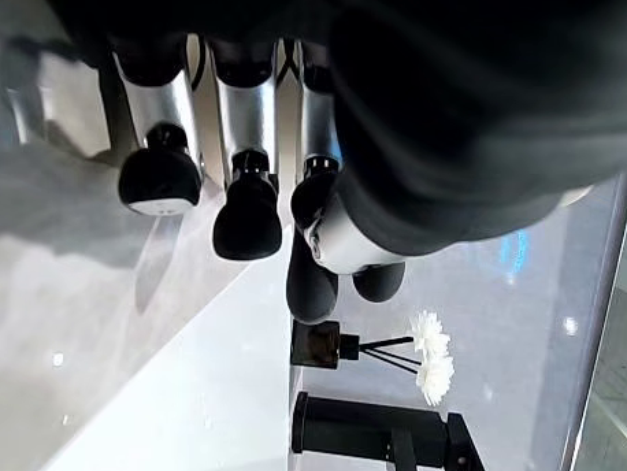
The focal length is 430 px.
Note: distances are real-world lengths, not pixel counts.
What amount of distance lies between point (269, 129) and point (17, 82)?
0.070m

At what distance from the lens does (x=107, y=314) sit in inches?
4.62

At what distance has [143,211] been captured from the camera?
0.412 ft

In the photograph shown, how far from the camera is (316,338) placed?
457 millimetres

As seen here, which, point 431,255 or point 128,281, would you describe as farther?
point 431,255

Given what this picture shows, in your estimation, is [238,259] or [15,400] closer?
[15,400]

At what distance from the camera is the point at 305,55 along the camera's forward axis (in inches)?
4.72

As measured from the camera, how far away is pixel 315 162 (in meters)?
0.136

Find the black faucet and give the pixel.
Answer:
[393,447]

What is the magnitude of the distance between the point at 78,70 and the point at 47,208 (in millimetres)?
37

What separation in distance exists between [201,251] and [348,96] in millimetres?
124

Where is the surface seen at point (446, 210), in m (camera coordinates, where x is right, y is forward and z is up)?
(0.020, 0.063, 0.004)

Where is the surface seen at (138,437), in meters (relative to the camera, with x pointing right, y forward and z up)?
(-0.064, 0.153, -0.074)

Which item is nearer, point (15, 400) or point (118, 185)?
point (15, 400)

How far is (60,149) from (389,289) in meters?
0.096

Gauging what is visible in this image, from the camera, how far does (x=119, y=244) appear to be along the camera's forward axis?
119mm

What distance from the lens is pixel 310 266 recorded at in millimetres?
130

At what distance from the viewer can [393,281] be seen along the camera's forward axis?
0.426ft
